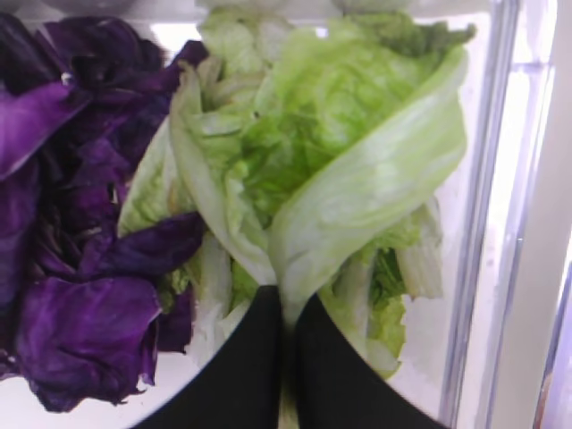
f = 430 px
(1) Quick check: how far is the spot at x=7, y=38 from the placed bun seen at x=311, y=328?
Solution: not in this picture
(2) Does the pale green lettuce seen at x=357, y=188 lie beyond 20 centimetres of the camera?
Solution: nope
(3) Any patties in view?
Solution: nope
